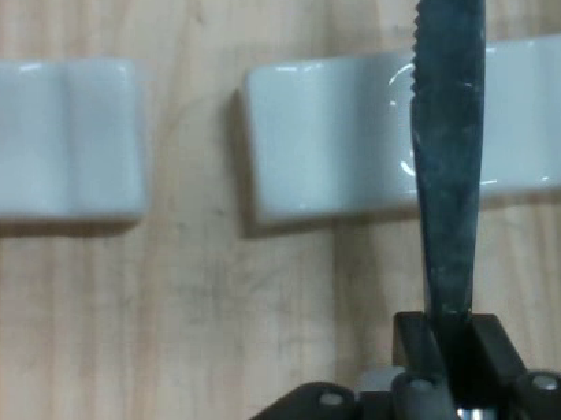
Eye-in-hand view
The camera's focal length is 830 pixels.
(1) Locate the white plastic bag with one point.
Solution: I'd need a view that shows the white plastic bag, and this one doesn't.
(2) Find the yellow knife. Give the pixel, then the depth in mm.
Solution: I'd need a view that shows the yellow knife, and this one doesn't.
(3) Estimate depth: the knife.
Solution: That's 166 millimeters.
